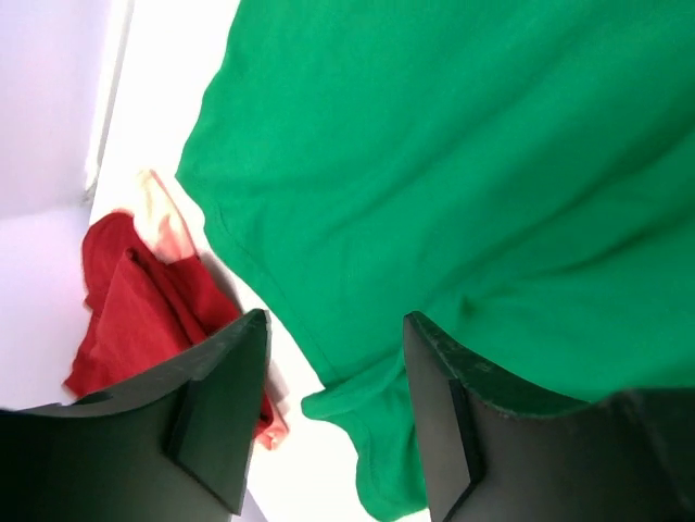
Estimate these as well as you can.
What is the Euclidean distance from the gripper fingertips to the green cloth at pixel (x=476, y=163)? Give it in cm.
I'd put it at 9.4 centimeters.

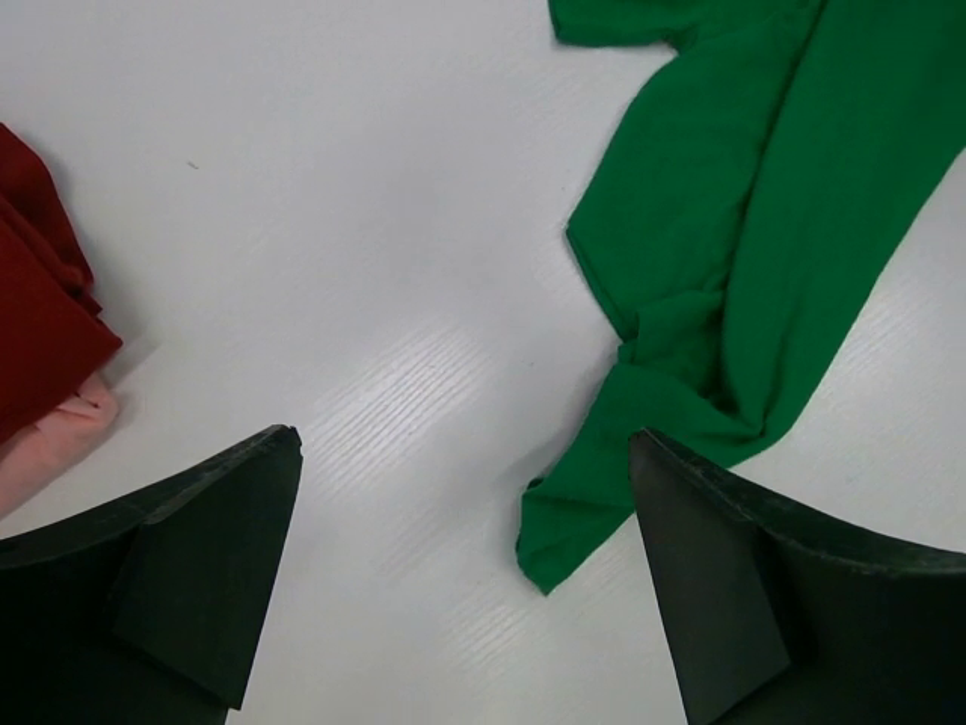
What is the Euclidean distance from the gripper fingertips to the green cloth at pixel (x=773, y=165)? Give it in cm.
I'd put it at 27.2 centimeters.

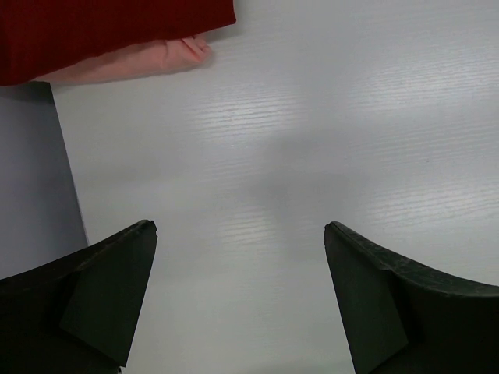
What is the Euclidean distance from the gripper fingertips to the red cloth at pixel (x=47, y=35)? Give it in cm.
I'd put it at 21.9 centimeters.

